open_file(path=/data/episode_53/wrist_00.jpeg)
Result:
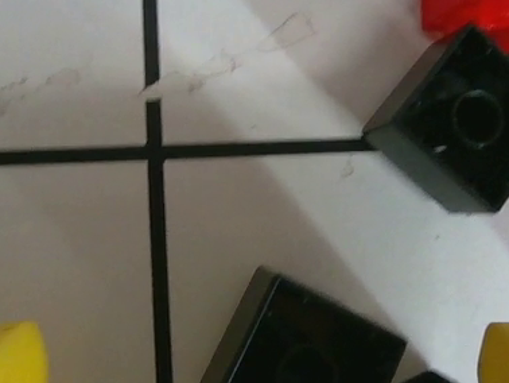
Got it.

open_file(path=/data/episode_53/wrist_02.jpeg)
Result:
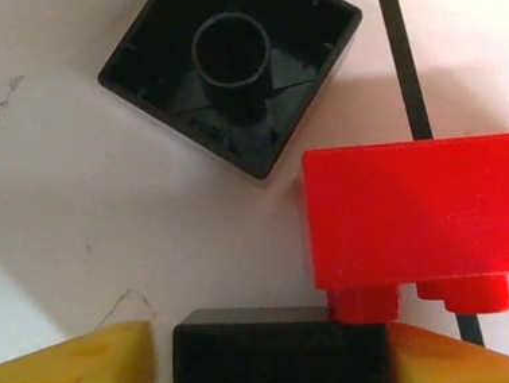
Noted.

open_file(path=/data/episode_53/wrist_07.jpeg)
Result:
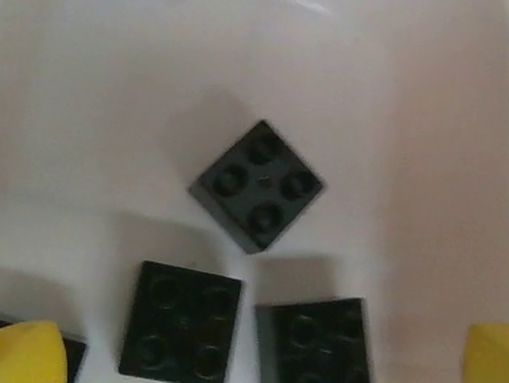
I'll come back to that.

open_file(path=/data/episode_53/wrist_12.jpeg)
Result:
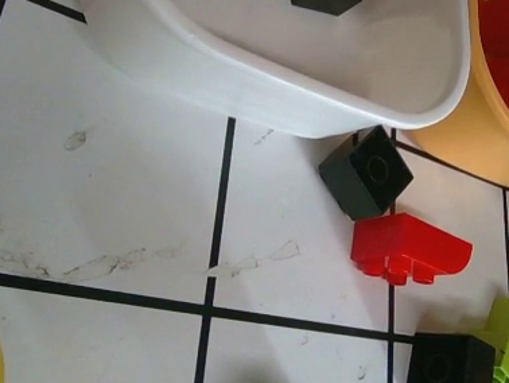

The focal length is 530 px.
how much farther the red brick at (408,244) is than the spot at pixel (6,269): 60 mm
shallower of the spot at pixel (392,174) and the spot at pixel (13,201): the spot at pixel (13,201)
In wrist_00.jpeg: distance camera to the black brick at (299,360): 110 mm
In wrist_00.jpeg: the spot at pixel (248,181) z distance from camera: 131 mm
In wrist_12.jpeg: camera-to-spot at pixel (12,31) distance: 185 mm
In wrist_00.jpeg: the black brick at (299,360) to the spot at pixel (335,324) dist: 10 mm
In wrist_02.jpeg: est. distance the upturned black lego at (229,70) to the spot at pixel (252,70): 4 mm
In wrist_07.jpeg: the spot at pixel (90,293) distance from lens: 168 mm
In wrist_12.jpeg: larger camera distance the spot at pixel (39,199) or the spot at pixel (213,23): the spot at pixel (213,23)
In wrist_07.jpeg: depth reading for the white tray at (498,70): 161 mm
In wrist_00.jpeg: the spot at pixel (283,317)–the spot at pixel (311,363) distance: 11 mm
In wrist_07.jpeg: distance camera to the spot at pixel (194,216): 182 mm
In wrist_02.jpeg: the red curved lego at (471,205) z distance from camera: 72 mm
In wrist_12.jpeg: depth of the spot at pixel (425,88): 228 mm
